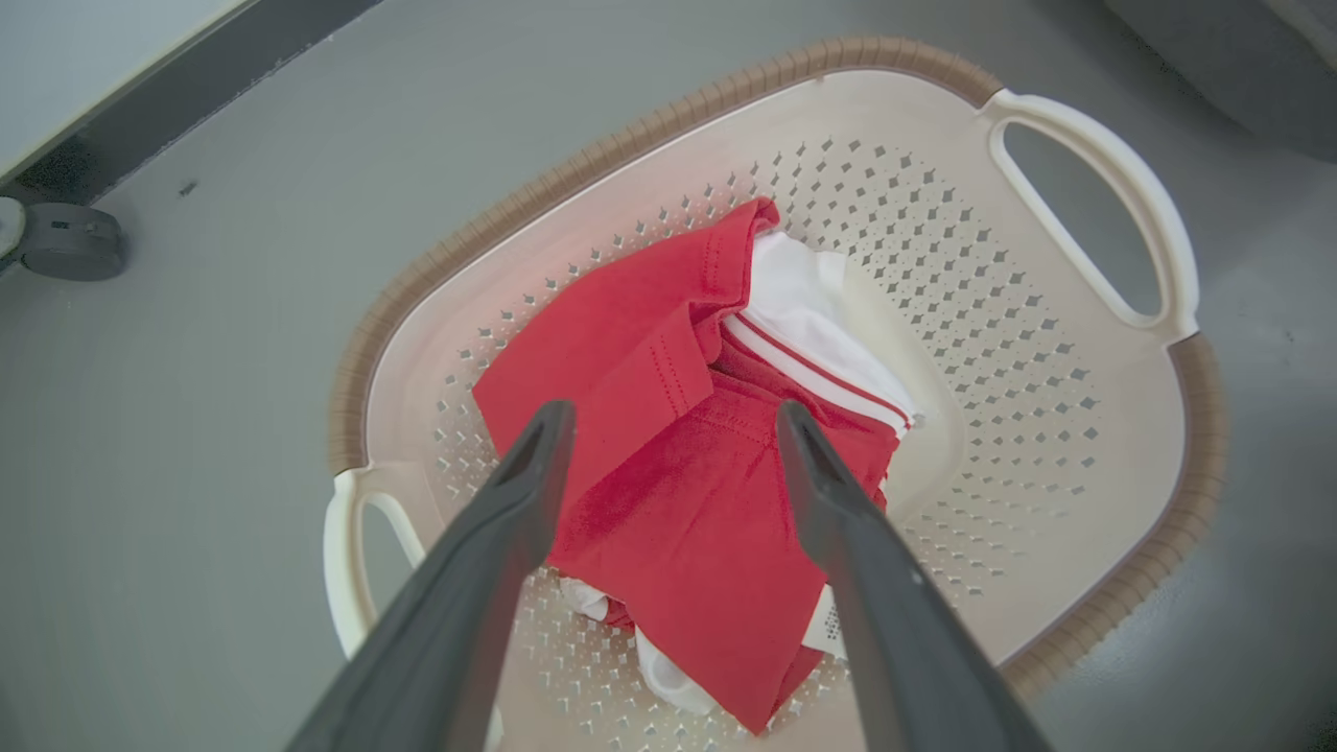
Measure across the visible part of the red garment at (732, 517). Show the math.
True size ~ 19.3 cm
Opposite edges: (601, 268), (812, 667)
Apparent size = sqrt((812 - 601)**2 + (667 - 268)**2) = 451 px
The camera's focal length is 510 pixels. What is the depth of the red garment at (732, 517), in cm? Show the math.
Depth = focal length * true size / apparent size = 510 * 19.3 / 451 = 21.8 cm
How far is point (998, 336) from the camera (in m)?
0.25
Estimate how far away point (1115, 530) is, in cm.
17.4
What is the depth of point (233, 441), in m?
0.32
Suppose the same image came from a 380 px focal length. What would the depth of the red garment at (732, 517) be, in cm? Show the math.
Depth = focal length * true size / apparent size = 380 * 19.3 / 451 = 16.3 cm
